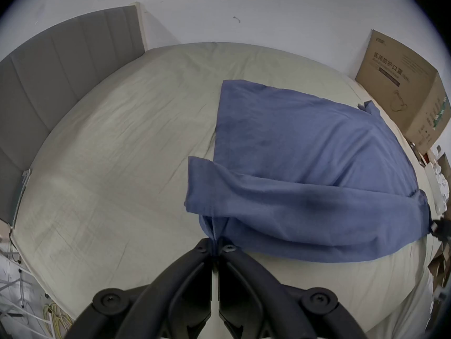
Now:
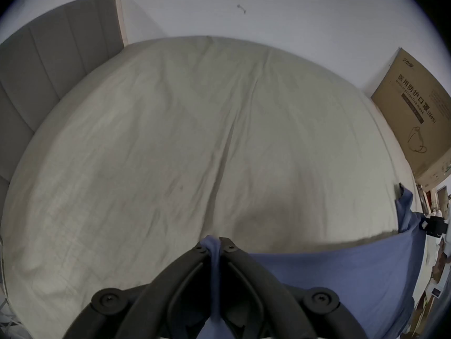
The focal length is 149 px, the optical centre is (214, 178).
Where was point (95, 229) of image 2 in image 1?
[158, 110]
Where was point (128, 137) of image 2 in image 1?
[177, 80]
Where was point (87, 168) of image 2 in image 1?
[148, 93]
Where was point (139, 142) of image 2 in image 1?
[186, 81]
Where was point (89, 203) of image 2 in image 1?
[153, 103]
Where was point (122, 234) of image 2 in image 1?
[180, 108]
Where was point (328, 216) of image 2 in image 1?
[306, 108]
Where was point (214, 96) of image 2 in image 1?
[226, 66]
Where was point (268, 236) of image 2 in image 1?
[268, 107]
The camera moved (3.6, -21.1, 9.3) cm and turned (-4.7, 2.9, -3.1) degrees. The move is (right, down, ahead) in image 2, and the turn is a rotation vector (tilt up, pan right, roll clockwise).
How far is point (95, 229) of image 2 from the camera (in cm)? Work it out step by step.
In image 1: (158, 110)
Lens distortion: too large to triangulate
Depth ≈ 13.6 cm
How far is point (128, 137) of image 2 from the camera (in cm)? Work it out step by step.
In image 1: (177, 80)
Lens distortion: too large to triangulate
Depth ≈ 19.5 cm
